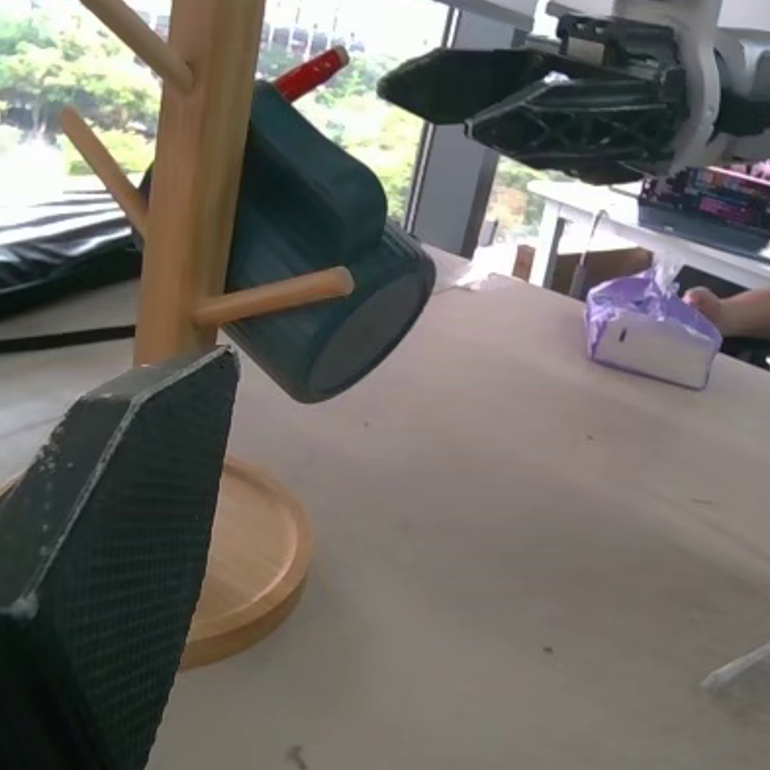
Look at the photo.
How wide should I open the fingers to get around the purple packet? 4.3 inches
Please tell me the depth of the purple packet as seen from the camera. 24.4 inches
